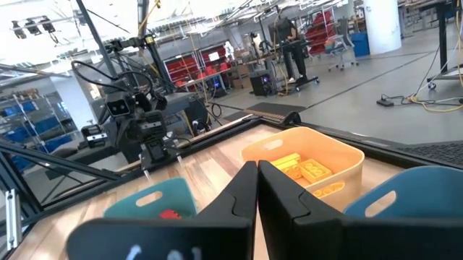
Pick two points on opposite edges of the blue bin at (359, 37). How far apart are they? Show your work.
True span ≈ 53.8 cm
Edge pixels: (358, 32), (363, 55)
Span in pixels = √((363 − 358)² + (55 − 32)²) = 24 px
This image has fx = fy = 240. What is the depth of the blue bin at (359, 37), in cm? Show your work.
Distance = focal length × true span ÷ span in pixels = 240 × 53.8 ÷ 24 = 538.0 cm
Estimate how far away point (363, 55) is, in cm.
546.2
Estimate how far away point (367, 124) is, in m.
2.458
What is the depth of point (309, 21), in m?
5.198
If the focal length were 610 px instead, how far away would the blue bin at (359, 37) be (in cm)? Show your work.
Distance = focal length × true span ÷ span in pixels = 610 × 53.8 ÷ 24 = 1367.4 cm
